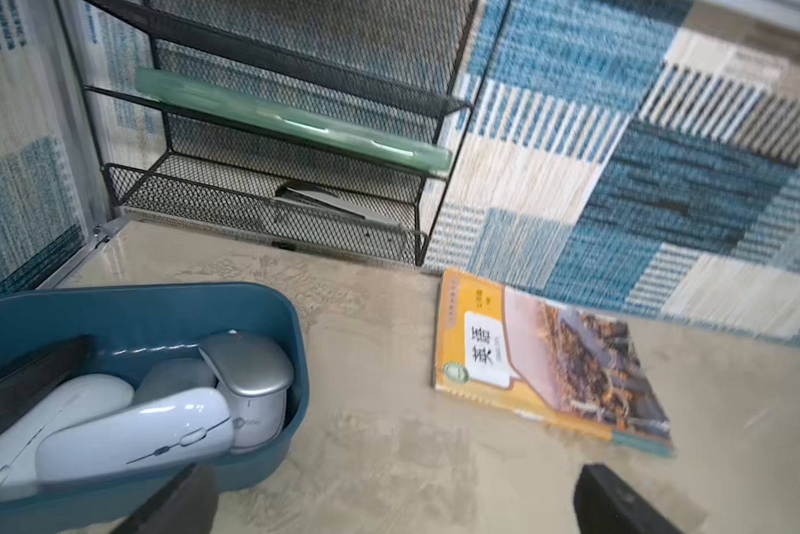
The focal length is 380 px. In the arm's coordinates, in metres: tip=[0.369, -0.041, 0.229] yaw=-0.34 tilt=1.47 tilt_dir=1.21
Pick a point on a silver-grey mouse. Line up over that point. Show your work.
Silver-grey mouse: at (248, 371)
Going straight down, the gripper lands: below the image
Error right in the image ≈ -0.090 m
Error up in the image ≈ 0.155 m
Image right, in the arm's axes = (cos(yaw), sin(yaw)) = (cos(-0.34), sin(-0.34)) = (0.943, -0.333)
Image up, in the arm's axes = (-sin(yaw), cos(yaw)) = (0.333, 0.943)
Move = error right × image right + error up × image up = -0.090 × (0.943, -0.333) + 0.155 × (0.333, 0.943) = (-0.033, 0.176) m
Target = tip + move = (0.369, -0.041) + (-0.033, 0.176) = (0.336, 0.135) m
Distance to move = √((-0.033)² + 0.176²) = 0.179 m
Lined up before the move (within 0.02 m)? 0.179 ≥ 0.02, so no
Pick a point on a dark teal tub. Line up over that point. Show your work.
Dark teal tub: at (109, 295)
Going straight down, the gripper lands: below the image
Error right in the image ≈ -0.221 m
Error up in the image ≈ 0.205 m
Image right, in the arm's axes = (cos(yaw), sin(yaw)) = (cos(-0.34), sin(-0.34)) = (0.943, -0.333)
Image up, in the arm's axes = (-sin(yaw), cos(yaw)) = (0.333, 0.943)
Move = error right × image right + error up × image up = -0.221 × (0.943, -0.333) + 0.205 × (0.333, 0.943) = (-0.140, 0.267) m
Target = tip + move = (0.369, -0.041) + (-0.140, 0.267) = (0.229, 0.226) m
Distance to move = √((-0.140)² + 0.267²) = 0.301 m
Lined up before the move (within 0.02 m)? 0.301 ≥ 0.02, so no
